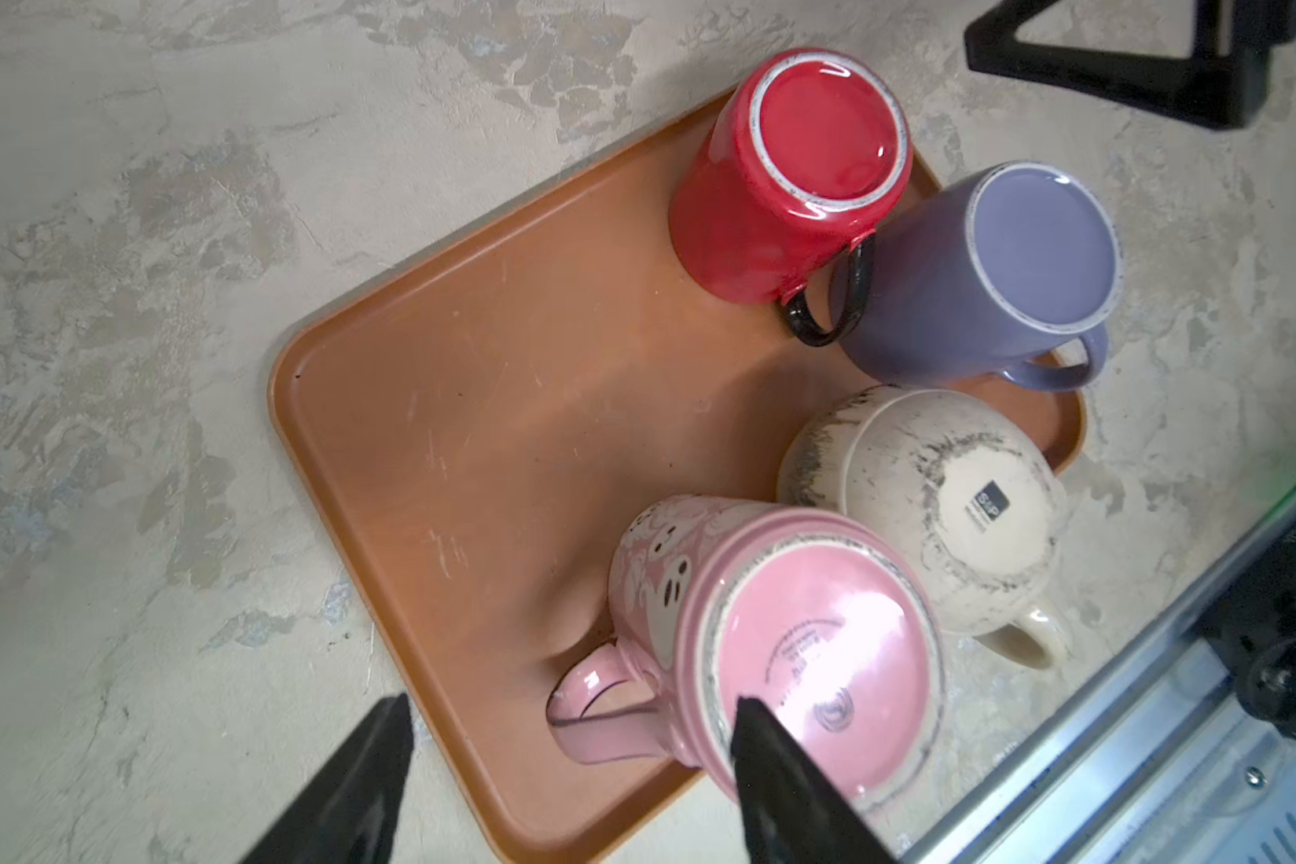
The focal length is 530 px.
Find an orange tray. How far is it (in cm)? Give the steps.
Position in the image: (536, 387)
Edge pixels: (377, 623), (859, 372)
Apparent span = sqrt((859 - 377)^2 + (623 - 372)^2) = 543 px
Physical span: about 28.0 cm
Distance from the camera = focal length * physical span / apparent span = 530 * 28.0 / 543 = 27.3 cm
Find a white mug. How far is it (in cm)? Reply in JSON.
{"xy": [919, 462], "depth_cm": 20.0}
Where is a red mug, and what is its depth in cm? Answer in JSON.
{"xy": [798, 174], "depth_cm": 21.8}
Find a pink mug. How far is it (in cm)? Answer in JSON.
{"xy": [761, 600], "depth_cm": 15.6}
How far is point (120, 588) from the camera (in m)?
0.247
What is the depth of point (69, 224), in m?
0.274
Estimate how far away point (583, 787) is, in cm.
24.9
